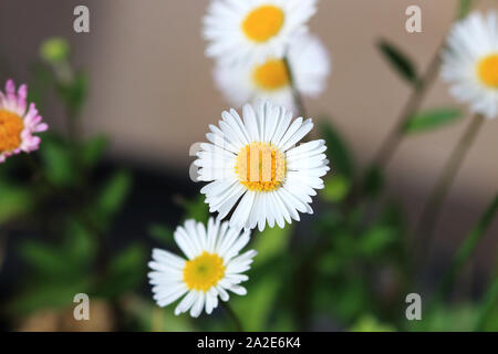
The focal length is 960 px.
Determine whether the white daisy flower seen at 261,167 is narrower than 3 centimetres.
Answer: yes
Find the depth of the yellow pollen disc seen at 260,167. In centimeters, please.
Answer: 14.9 centimetres
